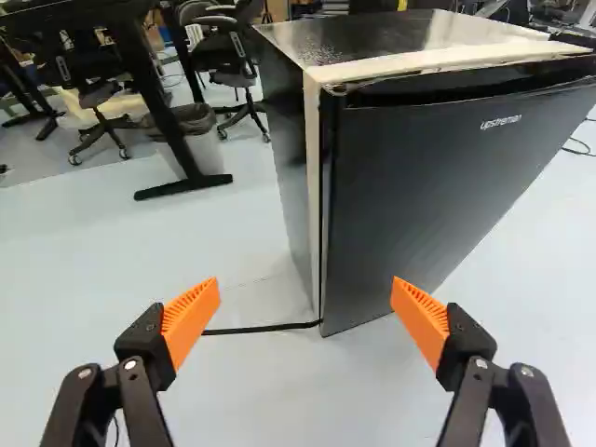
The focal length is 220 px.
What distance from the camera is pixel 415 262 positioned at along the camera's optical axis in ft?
1.817

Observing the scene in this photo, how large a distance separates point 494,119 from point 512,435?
336 millimetres

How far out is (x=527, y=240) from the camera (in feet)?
3.357

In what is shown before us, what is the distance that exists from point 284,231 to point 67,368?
0.955 meters

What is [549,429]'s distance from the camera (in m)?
0.075

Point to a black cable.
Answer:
(262, 330)

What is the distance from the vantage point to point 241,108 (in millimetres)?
1865

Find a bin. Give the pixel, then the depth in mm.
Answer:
(203,154), 1259 mm

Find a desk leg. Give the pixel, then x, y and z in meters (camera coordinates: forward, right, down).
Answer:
(156, 88), at (0.885, -0.602, -0.571)

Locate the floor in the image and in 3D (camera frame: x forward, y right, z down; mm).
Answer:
[85,280], at (982, -996, 224)

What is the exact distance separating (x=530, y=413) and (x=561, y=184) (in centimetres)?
189.0

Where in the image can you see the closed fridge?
(391, 168)

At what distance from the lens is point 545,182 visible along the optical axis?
4.231 feet

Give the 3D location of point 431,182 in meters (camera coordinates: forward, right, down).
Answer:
(0.335, 0.188, -0.074)

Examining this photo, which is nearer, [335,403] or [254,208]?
[335,403]

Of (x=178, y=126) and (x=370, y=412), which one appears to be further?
(x=178, y=126)

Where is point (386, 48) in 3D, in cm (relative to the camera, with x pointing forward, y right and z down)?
(28.5, 10.2, -23.5)

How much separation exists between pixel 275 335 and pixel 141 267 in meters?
0.708

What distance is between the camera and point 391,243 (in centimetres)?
44.0

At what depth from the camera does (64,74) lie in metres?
1.118

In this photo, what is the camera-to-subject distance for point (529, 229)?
1064 mm

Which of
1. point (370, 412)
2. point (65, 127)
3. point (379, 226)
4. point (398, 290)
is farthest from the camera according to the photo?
point (65, 127)
